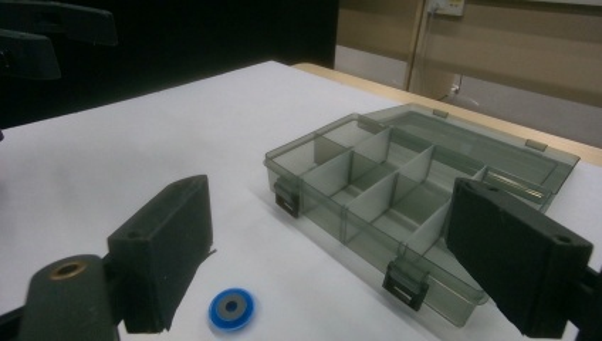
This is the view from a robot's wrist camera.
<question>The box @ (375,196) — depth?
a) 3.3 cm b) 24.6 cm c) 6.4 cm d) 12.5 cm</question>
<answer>b</answer>
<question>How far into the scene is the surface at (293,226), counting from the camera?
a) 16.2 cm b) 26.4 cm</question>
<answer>b</answer>
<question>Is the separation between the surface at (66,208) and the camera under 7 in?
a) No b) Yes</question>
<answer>a</answer>
